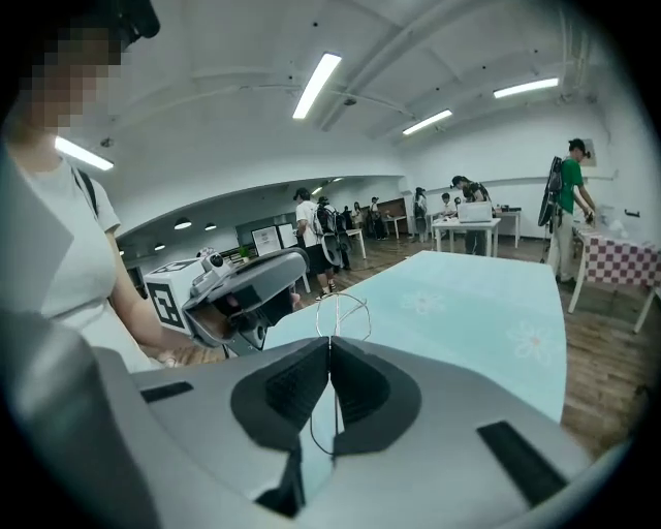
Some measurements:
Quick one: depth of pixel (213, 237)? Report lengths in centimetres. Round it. about 383 centimetres
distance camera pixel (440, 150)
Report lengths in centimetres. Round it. about 310 centimetres
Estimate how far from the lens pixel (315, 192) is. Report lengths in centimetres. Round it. about 489 centimetres
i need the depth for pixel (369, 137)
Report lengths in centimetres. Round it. about 358 centimetres
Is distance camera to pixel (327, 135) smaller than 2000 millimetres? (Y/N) N
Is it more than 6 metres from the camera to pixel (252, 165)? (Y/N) N
